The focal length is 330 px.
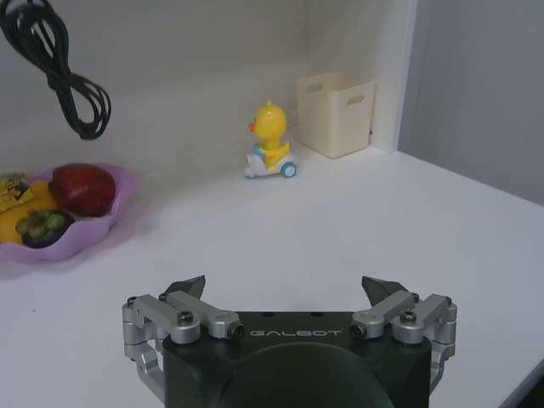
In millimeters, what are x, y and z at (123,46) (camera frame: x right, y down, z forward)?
(-228, -253, 518)

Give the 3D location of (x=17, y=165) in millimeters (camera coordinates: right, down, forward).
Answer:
(-389, -64, 508)

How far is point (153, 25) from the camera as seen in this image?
20.77 inches

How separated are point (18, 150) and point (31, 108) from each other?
0.069 meters

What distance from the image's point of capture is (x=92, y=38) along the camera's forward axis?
492mm

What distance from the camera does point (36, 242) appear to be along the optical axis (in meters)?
0.403

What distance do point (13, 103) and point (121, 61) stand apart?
0.166 meters

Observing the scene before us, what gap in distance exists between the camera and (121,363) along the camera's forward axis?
31.2 cm

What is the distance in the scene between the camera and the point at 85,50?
493mm

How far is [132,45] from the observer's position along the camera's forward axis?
1.720ft

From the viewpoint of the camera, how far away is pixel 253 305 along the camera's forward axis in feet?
1.176

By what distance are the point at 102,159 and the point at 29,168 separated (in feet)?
0.351

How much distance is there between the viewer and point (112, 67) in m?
0.522
